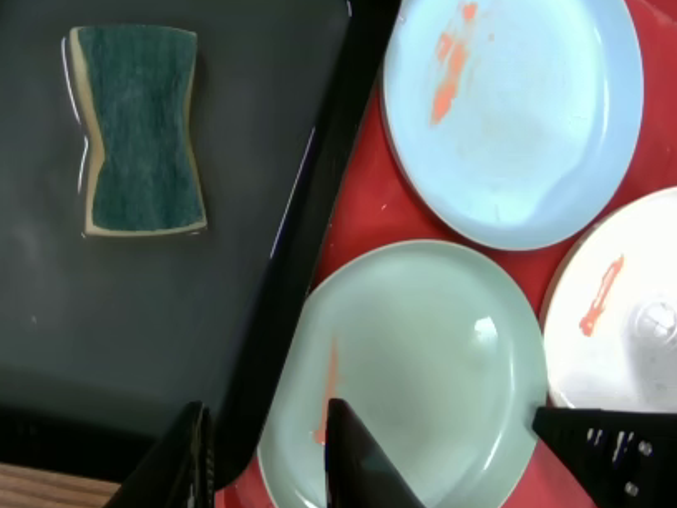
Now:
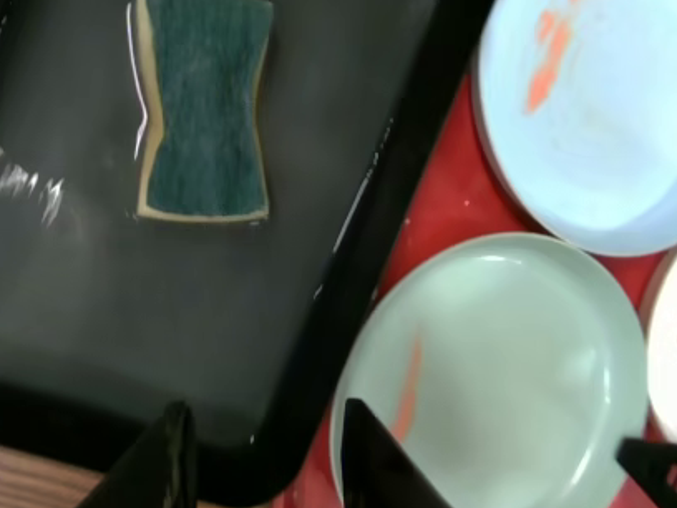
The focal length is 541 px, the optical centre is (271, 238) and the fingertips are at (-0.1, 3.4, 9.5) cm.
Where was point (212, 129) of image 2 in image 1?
[148, 150]
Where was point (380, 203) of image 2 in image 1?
[310, 206]
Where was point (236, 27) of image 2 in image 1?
[164, 57]
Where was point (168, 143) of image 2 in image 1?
[109, 166]
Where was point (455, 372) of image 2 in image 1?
[377, 364]
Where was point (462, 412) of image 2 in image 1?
[386, 399]
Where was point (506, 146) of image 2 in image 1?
[414, 157]
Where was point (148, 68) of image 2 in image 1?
[85, 99]
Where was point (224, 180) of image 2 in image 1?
[163, 196]
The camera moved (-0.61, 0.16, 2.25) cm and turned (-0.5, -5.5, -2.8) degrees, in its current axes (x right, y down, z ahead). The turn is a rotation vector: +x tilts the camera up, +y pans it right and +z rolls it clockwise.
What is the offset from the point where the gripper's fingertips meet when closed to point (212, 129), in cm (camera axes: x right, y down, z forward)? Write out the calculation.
In image 1: (148, 150)
Lens distortion: small, but the point shifts too little to triangulate reliably
Depth by eye ~ 21.5 cm
Right of the camera = (x - centre x) * depth / focal length = (212 - 271) * 21.5 / 541 = -2.3 cm
Down from the camera = (y - centre y) * depth / focal length = (129 - 238) * 21.5 / 541 = -4.3 cm
From the fingertips = (right, down, depth) - fingertips = (-2.3, -4.3, 21.5) - (-0.1, 3.4, 9.5) = (-2.2, -7.7, 12.0) cm
Between the fingers? no
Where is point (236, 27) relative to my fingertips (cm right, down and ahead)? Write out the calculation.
In image 1: (164, 57)
Lens distortion: small
With the camera's turn undone = (164, 57) rotated by (0.5, 5.5, 2.8) degrees = (226, 50)
Disparity in y = 50 - 27 = 23 px
Pixels from centre = 50 - 238 = -188 px
Depth = (focal length * move down - pixels from centre * move ahead) / disparity = (541 * 0.16 - (-188) * 2.25) / 23 = (86.56 - (-423)) / 23 = 509.56 / 23 = 22.2 cm
Right of the camera = (x - centre x) * depth / focal length = (236 - 271) * 22.2 / 541 = -1.4 cm
Down from the camera = (y - centre y) * depth / focal length = (27 - 238) * 22.2 / 541 = -8.7 cm
From the fingertips = (right, down, depth) - fingertips = (-1.4, -8.7, 22.2) - (-0.1, 3.4, 9.5) = (-1.3, -12.1, 12.7) cm
Between the fingers? no
